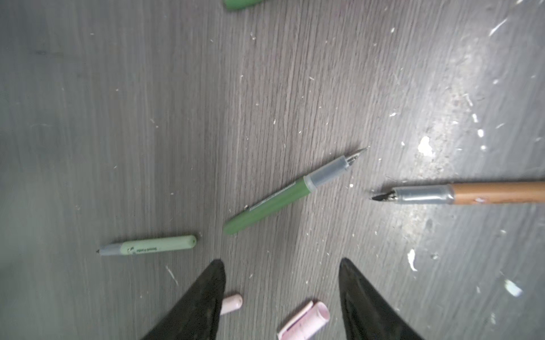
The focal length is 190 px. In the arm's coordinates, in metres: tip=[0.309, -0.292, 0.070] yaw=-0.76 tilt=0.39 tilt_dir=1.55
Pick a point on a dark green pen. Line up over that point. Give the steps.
Dark green pen: pixel (283, 195)
Where the gripper would land: (297, 218)
Offset right in the image ≈ -0.008 m
Offset up in the image ≈ 0.020 m
Image right, in the arm's axes = (cos(yaw), sin(yaw)) = (cos(-0.76), sin(-0.76)) = (0.725, -0.689)
Image up, in the arm's axes = (-sin(yaw), cos(yaw)) = (0.689, 0.725)
Move = offset right · image right + offset up · image up = -0.008 · (0.725, -0.689) + 0.020 · (0.689, 0.725) = (0.008, 0.020) m
New position = tip + move = (0.309, -0.292) + (0.008, 0.020) = (0.317, -0.272) m
Length of the move = √(0.008² + 0.020²) = 0.022 m
Lined up before the move (within 0.02 m)? 0.022 ≥ 0.02, so no
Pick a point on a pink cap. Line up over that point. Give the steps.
Pink cap: pixel (304, 322)
Where the gripper would land: (297, 218)
Offset right in the image ≈ 0.008 m
Offset up in the image ≈ -0.082 m
Image right, in the arm's axes = (cos(yaw), sin(yaw)) = (cos(-0.76), sin(-0.76)) = (0.725, -0.689)
Image up, in the arm's axes = (-sin(yaw), cos(yaw)) = (0.689, 0.725)
Move = offset right · image right + offset up · image up = 0.008 · (0.725, -0.689) + (-0.082) · (0.689, 0.725) = (-0.051, -0.065) m
New position = tip + move = (0.309, -0.292) + (-0.051, -0.065) = (0.258, -0.357) m
Length of the move = √((-0.051)² + (-0.065)²) = 0.083 m
Lined up before the move (within 0.02 m)? 0.083 ≥ 0.02, so no
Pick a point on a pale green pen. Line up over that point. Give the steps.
Pale green pen: pixel (150, 246)
Where the gripper would land: (297, 218)
Offset right in the image ≈ -0.135 m
Offset up in the image ≈ -0.035 m
Image right, in the arm's axes = (cos(yaw), sin(yaw)) = (cos(-0.76), sin(-0.76)) = (0.725, -0.689)
Image up, in the arm's axes = (-sin(yaw), cos(yaw)) = (0.689, 0.725)
Move = offset right · image right + offset up · image up = -0.135 · (0.725, -0.689) + (-0.035) · (0.689, 0.725) = (-0.122, 0.068) m
New position = tip + move = (0.309, -0.292) + (-0.122, 0.068) = (0.187, -0.224) m
Length of the move = √((-0.122)² + 0.068²) = 0.140 m
Lined up before the move (within 0.02 m)? 0.140 ≥ 0.02, so no
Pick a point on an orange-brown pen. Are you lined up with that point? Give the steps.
Orange-brown pen: pixel (472, 193)
Where the gripper would land: (297, 218)
Offset right in the image ≈ 0.103 m
Offset up in the image ≈ 0.031 m
Image right, in the arm's axes = (cos(yaw), sin(yaw)) = (cos(-0.76), sin(-0.76)) = (0.725, -0.689)
Image up, in the arm's axes = (-sin(yaw), cos(yaw)) = (0.689, 0.725)
Move = offset right · image right + offset up · image up = 0.103 · (0.725, -0.689) + 0.031 · (0.689, 0.725) = (0.096, -0.048) m
New position = tip + move = (0.309, -0.292) + (0.096, -0.048) = (0.405, -0.340) m
Length of the move = √(0.096² + (-0.048)²) = 0.107 m
Lined up (within 0.02 m)? 0.107 ≥ 0.02, so no
